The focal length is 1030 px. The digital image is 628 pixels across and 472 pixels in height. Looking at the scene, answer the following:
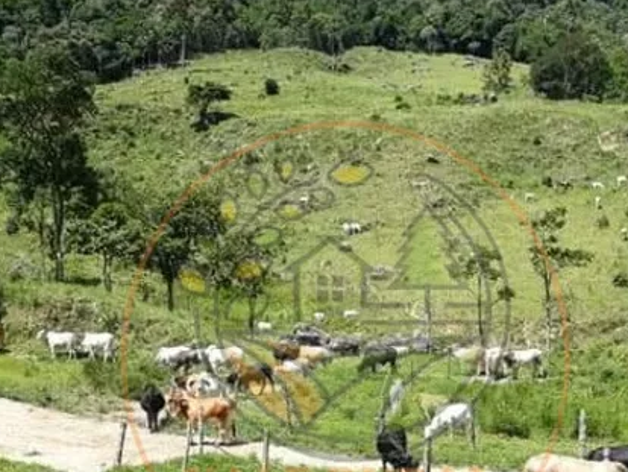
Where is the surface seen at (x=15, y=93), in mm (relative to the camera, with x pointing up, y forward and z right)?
(7686, 57806, -16295)

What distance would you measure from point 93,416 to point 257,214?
20628mm

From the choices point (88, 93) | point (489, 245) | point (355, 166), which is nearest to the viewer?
point (355, 166)

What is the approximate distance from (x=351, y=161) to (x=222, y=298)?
458cm

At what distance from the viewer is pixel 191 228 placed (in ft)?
138

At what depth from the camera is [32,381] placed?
3252cm

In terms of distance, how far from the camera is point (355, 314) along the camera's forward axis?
10.2 meters

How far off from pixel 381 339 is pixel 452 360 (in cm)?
466

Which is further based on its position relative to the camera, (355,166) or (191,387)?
(191,387)

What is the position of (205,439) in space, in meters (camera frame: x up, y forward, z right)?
(-5.17, 25.79, -2.76)

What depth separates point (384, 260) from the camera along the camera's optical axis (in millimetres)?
9757

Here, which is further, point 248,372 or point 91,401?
point 91,401

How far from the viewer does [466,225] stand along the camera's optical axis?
9880mm

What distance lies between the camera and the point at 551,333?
1850 inches

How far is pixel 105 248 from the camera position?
54.9 m

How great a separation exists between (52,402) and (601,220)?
179ft

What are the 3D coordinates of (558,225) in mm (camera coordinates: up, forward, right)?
(664, 69879, 16623)

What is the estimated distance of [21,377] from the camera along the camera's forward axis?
109ft

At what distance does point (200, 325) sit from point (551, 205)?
6690 cm

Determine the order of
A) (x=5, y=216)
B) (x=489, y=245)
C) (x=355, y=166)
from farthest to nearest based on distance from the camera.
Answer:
(x=5, y=216) → (x=489, y=245) → (x=355, y=166)

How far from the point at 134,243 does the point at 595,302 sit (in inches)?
1063

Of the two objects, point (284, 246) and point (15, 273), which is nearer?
point (284, 246)

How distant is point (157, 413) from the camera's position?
27.0 metres
